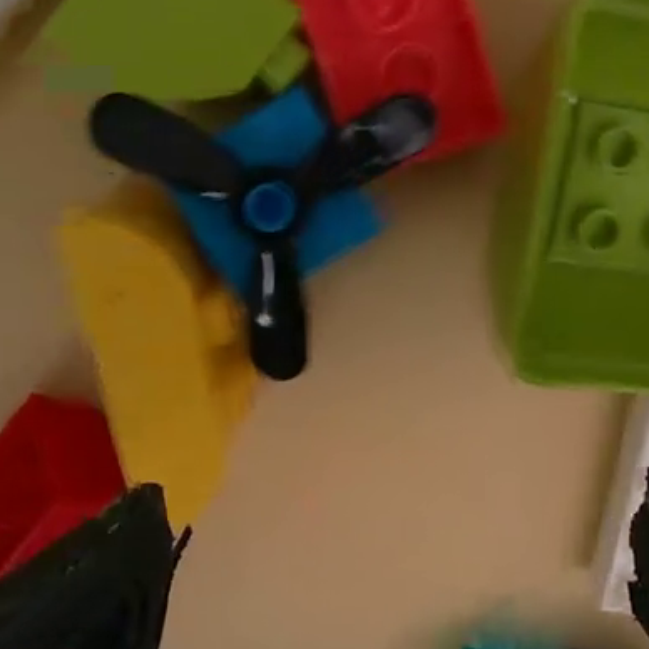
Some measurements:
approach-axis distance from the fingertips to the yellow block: 34 mm.
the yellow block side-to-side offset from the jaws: Left by 44 mm.
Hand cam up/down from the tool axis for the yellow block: Up.
